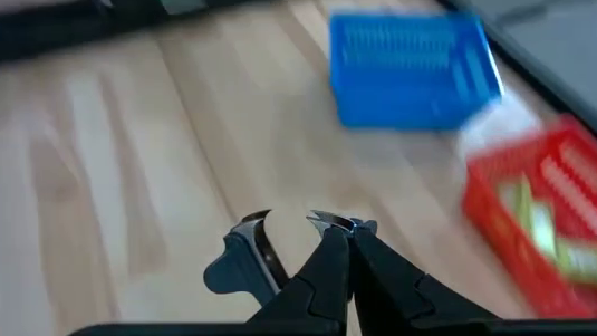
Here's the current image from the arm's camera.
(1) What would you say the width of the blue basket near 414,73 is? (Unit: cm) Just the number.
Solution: 15.1
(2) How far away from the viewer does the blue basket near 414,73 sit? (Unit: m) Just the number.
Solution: 0.403
